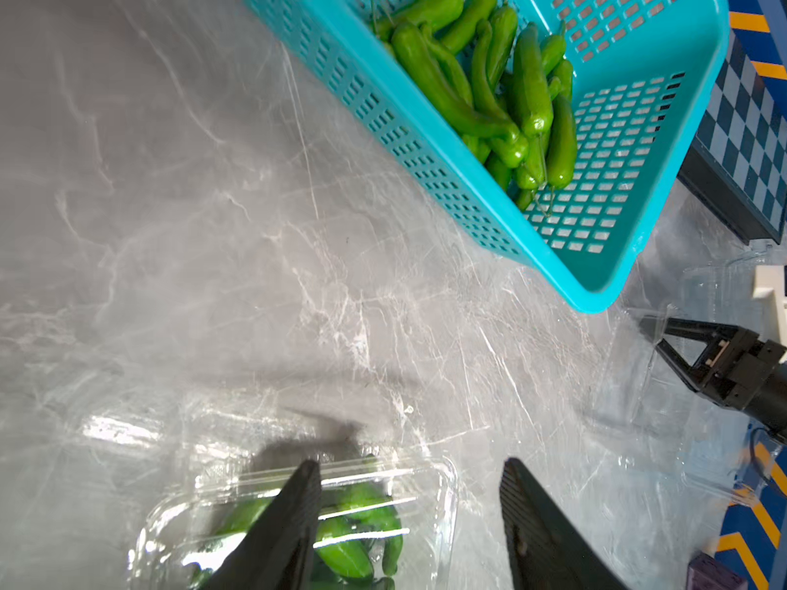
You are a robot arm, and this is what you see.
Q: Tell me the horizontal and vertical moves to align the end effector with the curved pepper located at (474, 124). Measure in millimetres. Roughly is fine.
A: 40 right; 81 up
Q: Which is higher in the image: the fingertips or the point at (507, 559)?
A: the fingertips
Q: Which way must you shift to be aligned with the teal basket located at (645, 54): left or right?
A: right
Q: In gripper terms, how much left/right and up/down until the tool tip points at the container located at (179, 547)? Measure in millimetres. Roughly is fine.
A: 142 left; 133 down
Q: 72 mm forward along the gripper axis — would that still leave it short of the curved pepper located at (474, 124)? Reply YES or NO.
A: YES
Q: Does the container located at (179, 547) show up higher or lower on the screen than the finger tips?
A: lower
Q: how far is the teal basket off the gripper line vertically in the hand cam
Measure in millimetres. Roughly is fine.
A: 129 up
